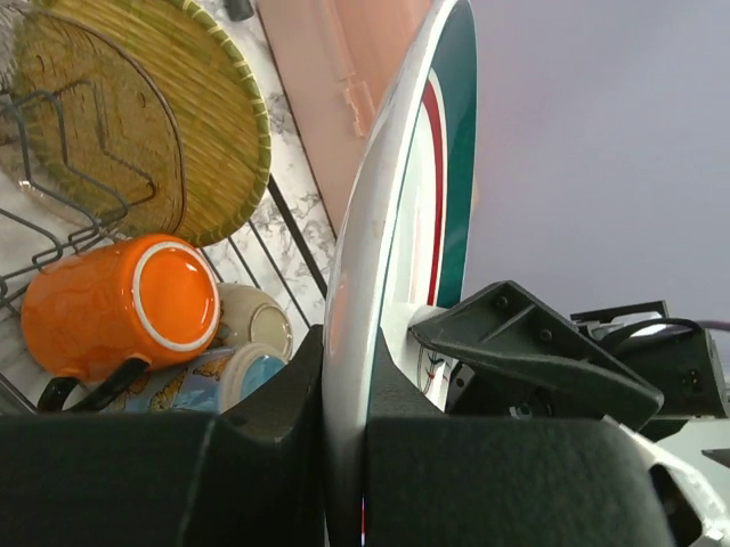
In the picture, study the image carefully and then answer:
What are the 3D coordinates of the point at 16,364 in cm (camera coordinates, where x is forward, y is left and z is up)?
(28.6, 22.7, -5.5)

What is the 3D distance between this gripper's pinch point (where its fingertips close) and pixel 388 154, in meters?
0.078

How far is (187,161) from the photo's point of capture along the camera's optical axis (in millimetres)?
313

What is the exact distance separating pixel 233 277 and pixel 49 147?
0.217 meters

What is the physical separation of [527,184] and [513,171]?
33 millimetres

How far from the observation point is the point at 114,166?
30.3 centimetres

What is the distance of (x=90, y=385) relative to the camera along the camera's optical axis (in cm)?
28.1

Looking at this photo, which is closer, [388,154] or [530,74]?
[388,154]

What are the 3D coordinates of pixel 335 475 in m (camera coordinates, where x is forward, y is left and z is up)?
(0.050, 0.004, -0.022)

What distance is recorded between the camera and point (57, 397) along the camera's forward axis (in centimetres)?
26.6

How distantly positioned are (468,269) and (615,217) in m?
0.272

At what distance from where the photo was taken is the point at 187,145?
0.307 meters

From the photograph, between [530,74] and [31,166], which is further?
[530,74]

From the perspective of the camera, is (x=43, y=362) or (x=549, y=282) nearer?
(x=43, y=362)

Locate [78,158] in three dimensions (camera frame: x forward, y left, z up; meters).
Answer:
(0.306, 0.201, 0.083)

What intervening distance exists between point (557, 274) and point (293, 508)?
0.847 meters

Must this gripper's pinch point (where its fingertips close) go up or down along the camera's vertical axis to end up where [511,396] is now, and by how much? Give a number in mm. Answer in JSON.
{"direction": "down", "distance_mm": 51}

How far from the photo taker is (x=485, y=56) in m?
0.762

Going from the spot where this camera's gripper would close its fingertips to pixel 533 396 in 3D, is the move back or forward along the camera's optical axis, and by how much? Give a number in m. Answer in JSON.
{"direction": "forward", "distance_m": 0.109}

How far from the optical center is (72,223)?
335 millimetres

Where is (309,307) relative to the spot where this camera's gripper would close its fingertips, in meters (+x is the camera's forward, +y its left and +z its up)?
(0.472, 0.075, -0.020)

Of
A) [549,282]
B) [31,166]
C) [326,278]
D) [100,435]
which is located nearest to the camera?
[100,435]

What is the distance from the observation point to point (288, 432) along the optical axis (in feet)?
0.216

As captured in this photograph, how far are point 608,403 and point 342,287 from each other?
0.189m

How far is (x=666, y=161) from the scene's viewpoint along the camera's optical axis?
0.710m

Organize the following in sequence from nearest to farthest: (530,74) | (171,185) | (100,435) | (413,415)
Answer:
1. (100,435)
2. (413,415)
3. (171,185)
4. (530,74)

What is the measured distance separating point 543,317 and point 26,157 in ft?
1.163
